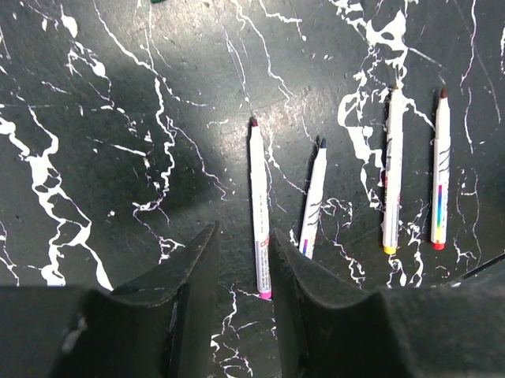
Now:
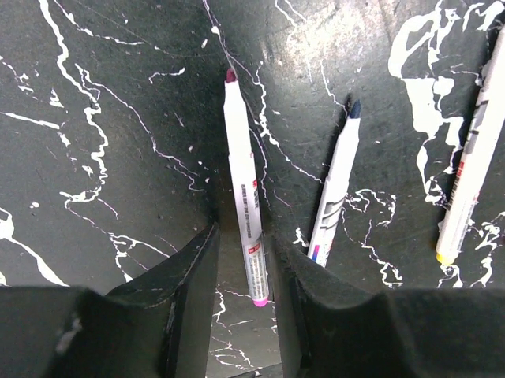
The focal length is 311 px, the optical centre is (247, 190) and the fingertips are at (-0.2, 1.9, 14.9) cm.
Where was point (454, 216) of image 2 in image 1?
[389, 216]
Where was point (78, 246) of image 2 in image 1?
[133, 249]
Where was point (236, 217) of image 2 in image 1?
[251, 220]
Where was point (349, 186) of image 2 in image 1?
[323, 195]
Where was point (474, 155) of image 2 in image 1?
[392, 171]
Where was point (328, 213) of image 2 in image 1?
[312, 212]
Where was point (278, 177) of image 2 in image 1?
[278, 190]
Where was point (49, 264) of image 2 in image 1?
[105, 268]
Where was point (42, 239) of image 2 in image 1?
[107, 243]
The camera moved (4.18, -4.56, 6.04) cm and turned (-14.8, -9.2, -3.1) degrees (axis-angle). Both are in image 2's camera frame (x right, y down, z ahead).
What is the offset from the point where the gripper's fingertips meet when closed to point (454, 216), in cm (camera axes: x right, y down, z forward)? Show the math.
In image 1: (389, 216)
Lens distortion: small
With the camera's turn undone = (389, 216) rotated by (14.8, 9.2, 3.1) degrees = (457, 144)
Shift in y = 144 - 216 = -72 px
Pixels from centre = 144 - 190 = -46 px
Depth = (focal length * move down - pixels from centre * move ahead) / shift = (311 * (-4.56) - (-46) * 6.04) / (-72) = (-1418.16 - (-277.84)) / (-72) = -1140.32 / (-72) = 15.8 cm
Right of the camera ~ 10.7 cm
Down from the camera ~ 1.3 cm
Offset = (right, down, depth) - fingertips = (10.7, 1.3, 15.8) - (-0.2, 1.9, 14.9) = (10.9, -0.6, 0.9) cm
Is that point where the fingertips would close? no
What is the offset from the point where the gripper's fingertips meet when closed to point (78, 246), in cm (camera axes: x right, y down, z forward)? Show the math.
In image 1: (133, 249)
Lens distortion: small
With the camera's turn undone = (133, 249) rotated by (14.8, 9.2, 3.1) degrees = (187, 162)
Shift in x = 187 - 78 = 109 px
Pixels from centre = 187 - 247 = -60 px
Depth = (focal length * move right - pixels from centre * move ahead) / shift = (311 * 4.18 - (-60) * 6.04) / 109 = (1299.98 - (-362.4)) / 109 = 1662.38 / 109 = 15.3 cm
Right of the camera = (x - centre x) * depth / focal length = (78 - 247) * 15.3 / 311 = -8.3 cm
Down from the camera = (y - centre y) * depth / focal length = (246 - 190) * 15.3 / 311 = 2.8 cm
Offset = (right, down, depth) - fingertips = (-8.3, 2.8, 15.3) - (-0.2, 1.9, 14.9) = (-8.1, 0.9, 0.4) cm
Is that point where the fingertips would close? no
